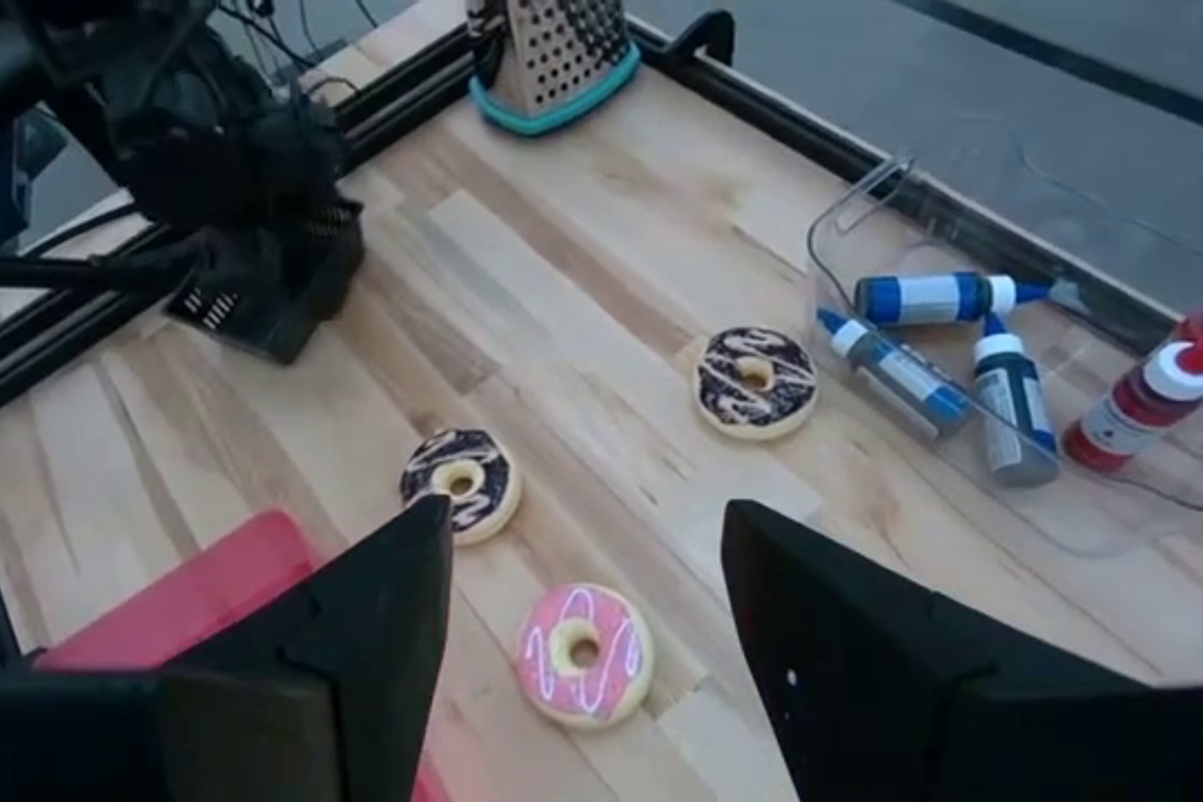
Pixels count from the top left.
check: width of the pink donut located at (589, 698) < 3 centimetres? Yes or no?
no

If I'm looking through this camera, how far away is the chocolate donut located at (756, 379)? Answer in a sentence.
The camera's distance to the chocolate donut located at (756, 379) comes out to 50.2 centimetres.

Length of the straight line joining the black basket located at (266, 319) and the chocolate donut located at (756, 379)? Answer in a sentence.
Between the black basket located at (266, 319) and the chocolate donut located at (756, 379), the distance is 38.2 centimetres.

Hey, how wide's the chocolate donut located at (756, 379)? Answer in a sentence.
The physical width of the chocolate donut located at (756, 379) comes out to 7.9 centimetres.

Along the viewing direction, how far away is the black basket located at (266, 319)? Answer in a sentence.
The black basket located at (266, 319) is at a depth of 58.4 centimetres.

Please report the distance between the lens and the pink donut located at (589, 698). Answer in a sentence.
The pink donut located at (589, 698) lies at roughly 40.9 centimetres from the camera.

